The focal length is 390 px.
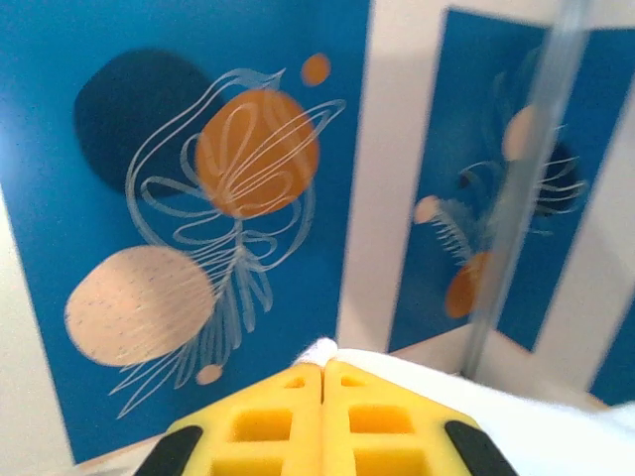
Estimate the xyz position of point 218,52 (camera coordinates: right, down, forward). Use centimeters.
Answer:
(-10.7, -20.0, 41.8)

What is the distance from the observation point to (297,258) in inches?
22.80

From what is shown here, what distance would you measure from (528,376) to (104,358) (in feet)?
2.649

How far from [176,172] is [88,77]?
12.2 cm

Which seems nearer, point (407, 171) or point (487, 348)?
point (407, 171)

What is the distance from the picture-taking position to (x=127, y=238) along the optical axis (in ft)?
1.463

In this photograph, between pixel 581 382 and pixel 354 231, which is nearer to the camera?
pixel 354 231

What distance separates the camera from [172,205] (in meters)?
0.458

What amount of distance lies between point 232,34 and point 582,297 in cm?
72.9

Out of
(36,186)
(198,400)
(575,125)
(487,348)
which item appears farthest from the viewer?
(487,348)

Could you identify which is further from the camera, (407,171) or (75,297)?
(407,171)

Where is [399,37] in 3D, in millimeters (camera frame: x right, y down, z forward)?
(109, -269, 521)

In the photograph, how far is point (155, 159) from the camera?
429 mm

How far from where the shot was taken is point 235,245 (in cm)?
52.0

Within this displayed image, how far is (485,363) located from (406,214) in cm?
49.3

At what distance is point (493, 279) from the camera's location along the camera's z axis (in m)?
0.846

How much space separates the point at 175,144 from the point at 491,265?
68.9cm

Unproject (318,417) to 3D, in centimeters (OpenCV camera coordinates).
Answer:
(0.0, 3.1, 6.6)

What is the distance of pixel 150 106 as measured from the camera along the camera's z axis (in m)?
0.406

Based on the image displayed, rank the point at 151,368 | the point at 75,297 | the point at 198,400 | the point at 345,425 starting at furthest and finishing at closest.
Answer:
the point at 198,400, the point at 151,368, the point at 75,297, the point at 345,425

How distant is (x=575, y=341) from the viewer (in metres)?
0.732

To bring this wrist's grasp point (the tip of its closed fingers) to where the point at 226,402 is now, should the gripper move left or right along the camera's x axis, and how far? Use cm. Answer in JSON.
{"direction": "left", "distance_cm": 1.8}

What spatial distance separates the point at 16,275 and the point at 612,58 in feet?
2.885

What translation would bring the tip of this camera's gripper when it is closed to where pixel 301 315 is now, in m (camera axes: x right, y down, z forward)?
(-0.029, 0.091, 0.535)

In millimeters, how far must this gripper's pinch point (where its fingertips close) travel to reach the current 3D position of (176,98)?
401

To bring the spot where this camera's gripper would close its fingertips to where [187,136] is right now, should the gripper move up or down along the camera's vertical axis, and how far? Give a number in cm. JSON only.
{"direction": "up", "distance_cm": 14.8}

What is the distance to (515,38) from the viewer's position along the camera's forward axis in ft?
2.057
